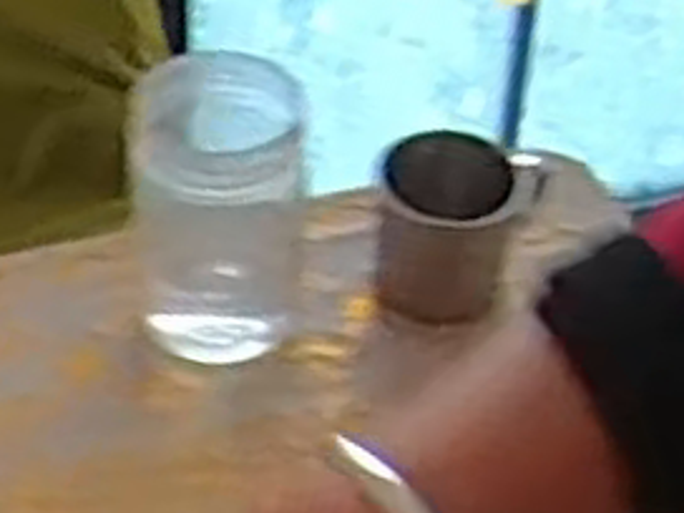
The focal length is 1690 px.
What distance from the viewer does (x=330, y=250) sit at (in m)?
0.908

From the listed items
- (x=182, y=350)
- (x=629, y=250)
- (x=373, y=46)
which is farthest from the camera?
(x=373, y=46)

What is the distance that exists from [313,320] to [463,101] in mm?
961

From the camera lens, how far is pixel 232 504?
0.762 metres

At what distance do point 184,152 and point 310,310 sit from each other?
142mm

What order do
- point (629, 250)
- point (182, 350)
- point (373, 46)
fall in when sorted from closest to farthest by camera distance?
point (629, 250)
point (182, 350)
point (373, 46)

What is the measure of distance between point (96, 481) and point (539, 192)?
28.2cm

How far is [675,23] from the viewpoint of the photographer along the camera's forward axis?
6.013 ft

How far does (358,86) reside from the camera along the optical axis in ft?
5.663

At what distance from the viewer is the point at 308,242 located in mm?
906

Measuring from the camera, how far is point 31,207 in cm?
138.0

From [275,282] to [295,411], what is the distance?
77mm

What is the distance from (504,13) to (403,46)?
0.112 metres

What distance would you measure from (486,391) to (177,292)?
44.7 cm

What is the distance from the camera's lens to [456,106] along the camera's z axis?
1.797 m

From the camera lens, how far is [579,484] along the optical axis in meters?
0.401

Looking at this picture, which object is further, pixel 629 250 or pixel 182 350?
pixel 182 350

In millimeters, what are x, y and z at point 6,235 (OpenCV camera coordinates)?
(-270, -17, 1380)

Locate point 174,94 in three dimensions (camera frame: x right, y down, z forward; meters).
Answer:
(-0.081, -0.079, 0.830)

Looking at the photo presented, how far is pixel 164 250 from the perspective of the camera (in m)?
0.842

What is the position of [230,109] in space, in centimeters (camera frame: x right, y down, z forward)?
(-5.3, -7.0, 81.0)
